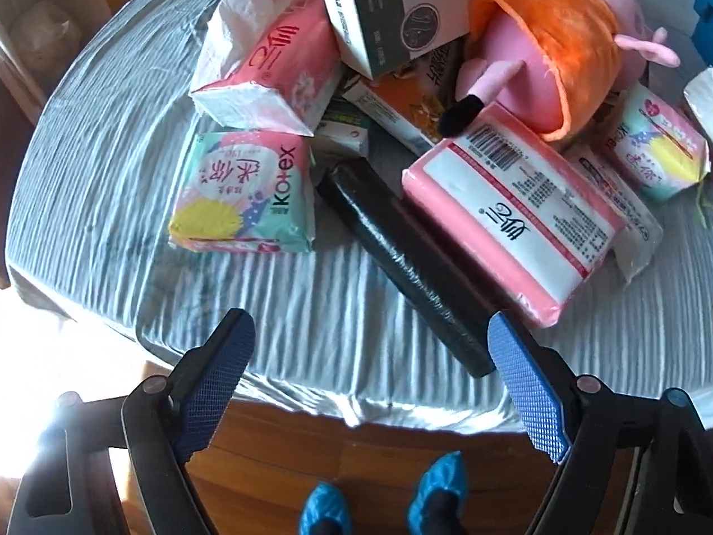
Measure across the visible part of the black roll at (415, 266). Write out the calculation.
Physical size ≈ 3.2 cm
Edge pixels: (395, 284), (439, 246)
Apparent size = √((439 − 395)² + (284 − 246)²) = 58 px
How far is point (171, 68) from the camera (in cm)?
30.7
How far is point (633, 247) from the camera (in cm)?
19.0
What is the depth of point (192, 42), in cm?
32.6
